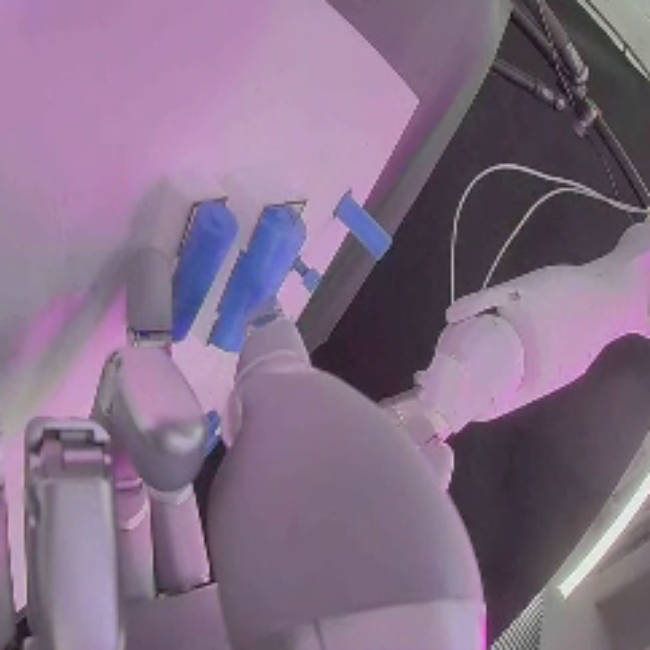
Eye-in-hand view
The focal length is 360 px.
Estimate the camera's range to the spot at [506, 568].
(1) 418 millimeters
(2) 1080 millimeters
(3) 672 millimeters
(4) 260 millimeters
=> 2
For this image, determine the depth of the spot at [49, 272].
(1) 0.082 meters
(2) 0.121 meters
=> 1
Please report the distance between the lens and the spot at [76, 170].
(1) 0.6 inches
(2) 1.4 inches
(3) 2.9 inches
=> 3
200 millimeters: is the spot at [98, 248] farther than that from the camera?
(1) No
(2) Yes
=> 1
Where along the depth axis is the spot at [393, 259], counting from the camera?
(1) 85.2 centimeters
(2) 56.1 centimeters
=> 1
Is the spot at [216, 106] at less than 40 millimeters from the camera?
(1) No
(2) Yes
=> 1
